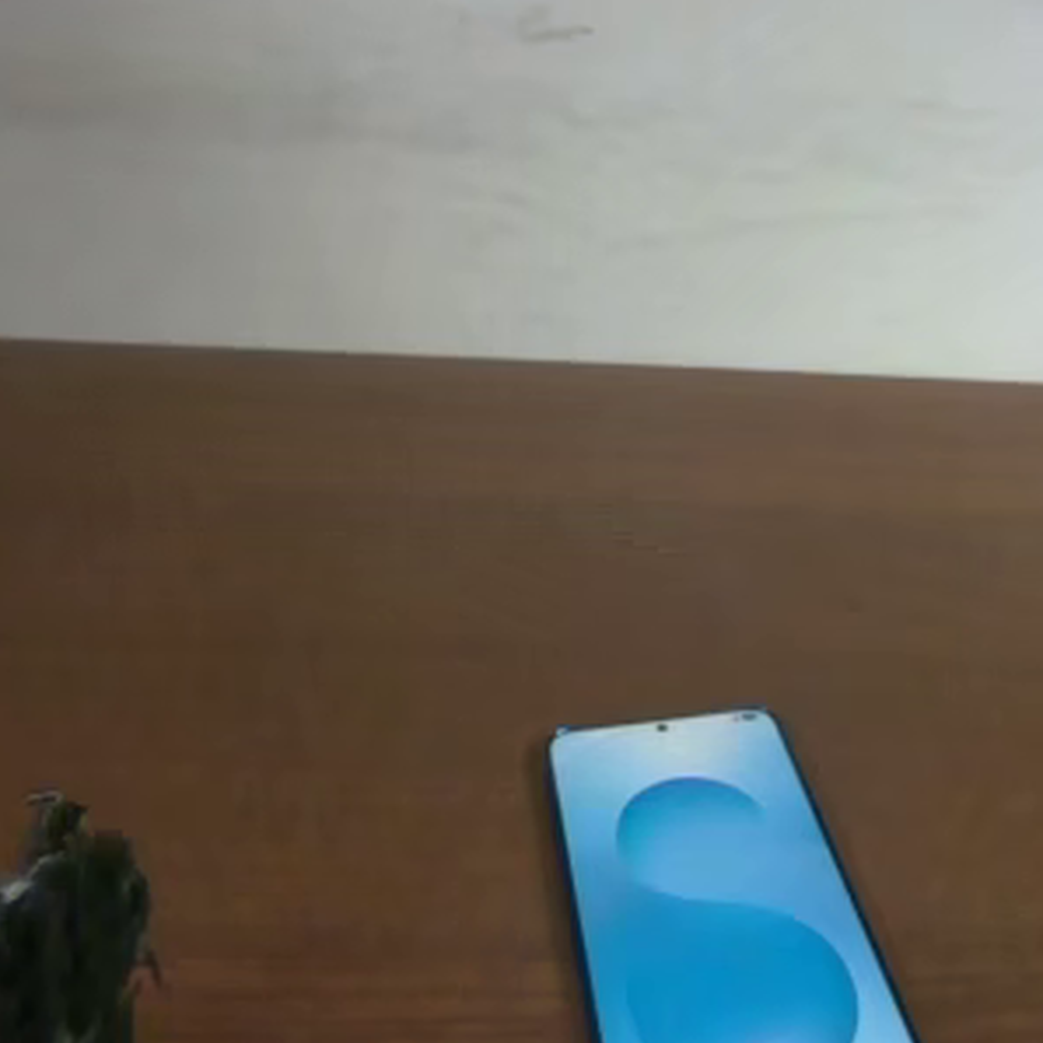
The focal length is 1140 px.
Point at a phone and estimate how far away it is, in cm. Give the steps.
Location: (747, 1020)
Edges: (585, 967), (861, 920)
Span in pixels = √((861 - 585)² + (967 - 920)²) = 280 px
Actual span ≈ 7.3 cm
Depth = focal length × actual span / span in pixels = 1140 × 7.3 / 280 = 29.7 cm
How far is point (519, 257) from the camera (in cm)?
60.2
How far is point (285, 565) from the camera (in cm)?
44.5
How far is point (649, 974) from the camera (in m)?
0.28
